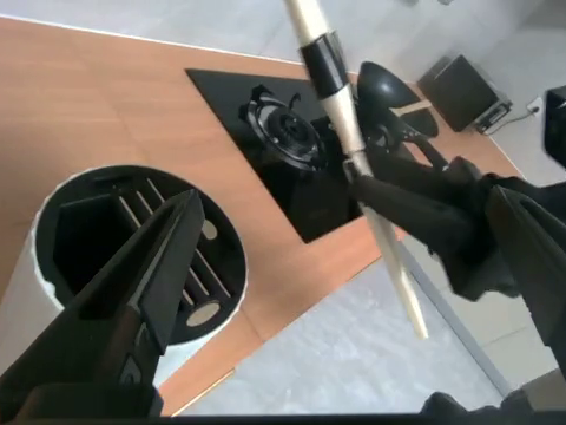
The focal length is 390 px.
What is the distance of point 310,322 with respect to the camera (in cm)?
163.1

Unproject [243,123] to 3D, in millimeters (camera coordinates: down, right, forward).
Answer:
(-169, -73, 734)

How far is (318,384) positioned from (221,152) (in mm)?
1202

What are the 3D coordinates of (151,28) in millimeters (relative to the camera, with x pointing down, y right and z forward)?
(-322, -229, 693)

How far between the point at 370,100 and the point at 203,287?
2.716 feet

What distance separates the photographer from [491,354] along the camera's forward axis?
2.038m

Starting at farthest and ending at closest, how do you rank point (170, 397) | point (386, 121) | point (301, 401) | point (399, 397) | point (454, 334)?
1. point (454, 334)
2. point (399, 397)
3. point (301, 401)
4. point (386, 121)
5. point (170, 397)

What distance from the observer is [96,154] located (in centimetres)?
49.8

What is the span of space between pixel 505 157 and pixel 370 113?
124.5 cm

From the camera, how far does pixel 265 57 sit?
0.953m

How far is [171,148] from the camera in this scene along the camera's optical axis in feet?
1.923

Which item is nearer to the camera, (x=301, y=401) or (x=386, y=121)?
(x=386, y=121)

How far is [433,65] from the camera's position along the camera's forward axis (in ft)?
5.194

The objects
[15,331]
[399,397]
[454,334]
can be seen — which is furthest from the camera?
[454,334]

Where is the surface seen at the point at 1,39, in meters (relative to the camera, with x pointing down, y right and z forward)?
(-0.215, -0.349, 0.507)

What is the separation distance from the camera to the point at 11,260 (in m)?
0.377

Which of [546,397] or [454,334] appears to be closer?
[546,397]

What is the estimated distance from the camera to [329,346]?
5.398 feet

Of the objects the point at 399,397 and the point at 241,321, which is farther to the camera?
the point at 399,397

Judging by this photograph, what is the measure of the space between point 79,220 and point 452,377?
7.790 feet

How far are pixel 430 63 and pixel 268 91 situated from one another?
3.453 ft

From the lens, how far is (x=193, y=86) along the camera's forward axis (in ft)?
2.302

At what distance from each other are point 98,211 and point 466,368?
8.354 feet
